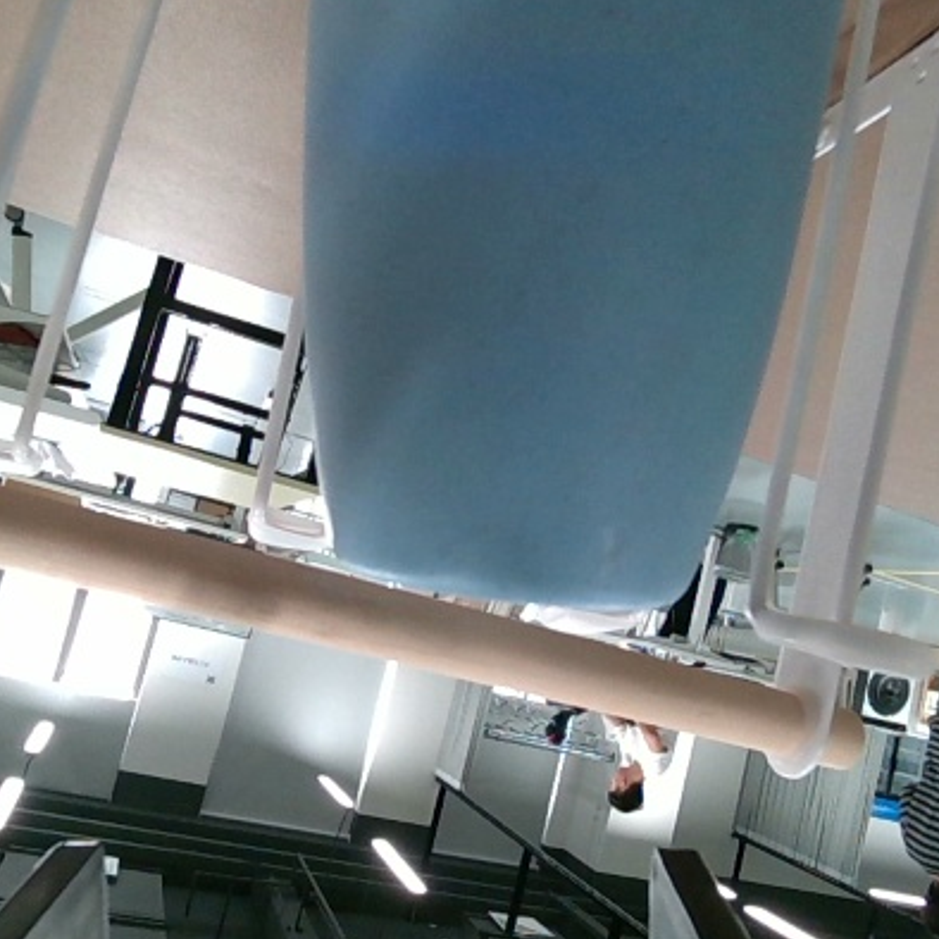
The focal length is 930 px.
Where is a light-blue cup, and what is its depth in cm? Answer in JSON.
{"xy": [566, 268], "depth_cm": 13.1}
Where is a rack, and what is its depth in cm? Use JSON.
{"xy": [863, 363], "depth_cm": 21.4}
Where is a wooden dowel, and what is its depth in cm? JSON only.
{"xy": [27, 530], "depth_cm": 15.1}
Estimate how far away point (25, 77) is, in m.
0.155
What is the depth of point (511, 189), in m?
0.130
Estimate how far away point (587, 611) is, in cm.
15.2
